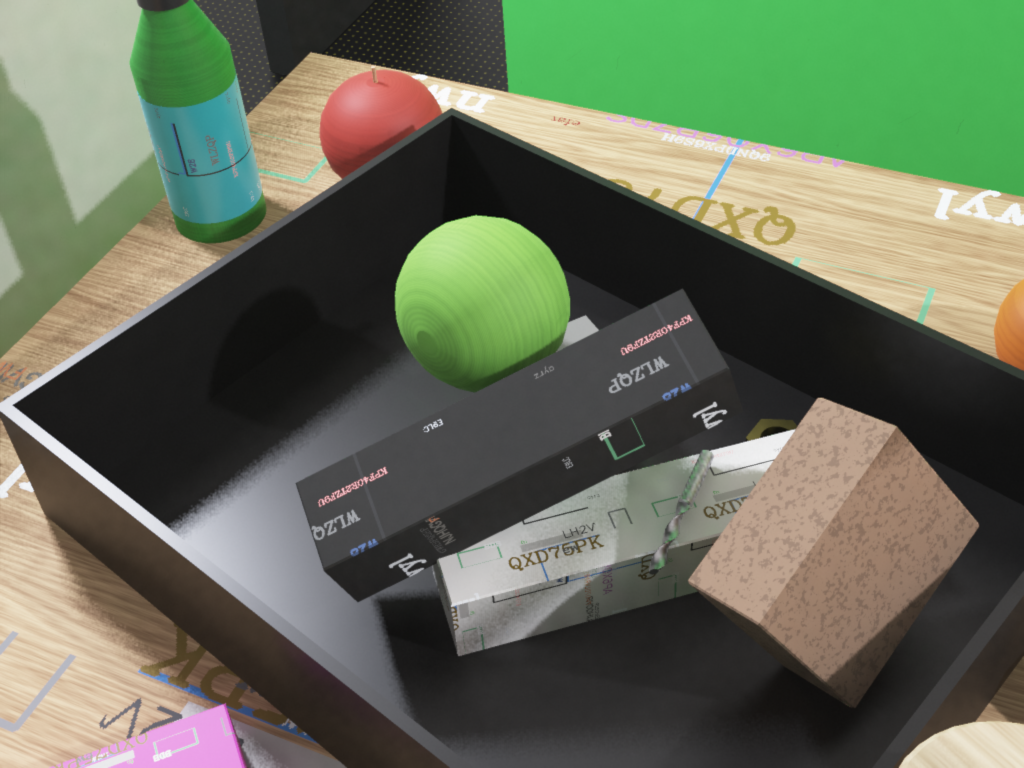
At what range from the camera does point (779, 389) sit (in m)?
0.703

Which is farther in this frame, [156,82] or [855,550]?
[156,82]

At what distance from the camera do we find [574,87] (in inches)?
51.35

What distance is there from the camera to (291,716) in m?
0.580

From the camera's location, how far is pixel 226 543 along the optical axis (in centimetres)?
65.2

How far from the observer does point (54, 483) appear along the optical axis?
2.064 feet

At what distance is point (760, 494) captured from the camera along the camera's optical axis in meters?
0.545

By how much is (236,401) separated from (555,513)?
205mm

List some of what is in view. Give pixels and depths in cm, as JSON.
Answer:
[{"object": "box", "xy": [836, 549], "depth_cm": 52.2}]

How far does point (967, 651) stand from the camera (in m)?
0.502

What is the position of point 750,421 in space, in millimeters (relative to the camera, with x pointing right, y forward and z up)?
(119, 689, -19)

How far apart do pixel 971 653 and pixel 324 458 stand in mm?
325

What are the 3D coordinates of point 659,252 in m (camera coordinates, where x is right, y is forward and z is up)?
(0.076, 0.715, 0.068)

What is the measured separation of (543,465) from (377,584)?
0.091 metres

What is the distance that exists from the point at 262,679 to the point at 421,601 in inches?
3.19

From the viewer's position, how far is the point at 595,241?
74.7cm

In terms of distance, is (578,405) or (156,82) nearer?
(578,405)

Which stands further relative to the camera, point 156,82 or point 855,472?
point 156,82
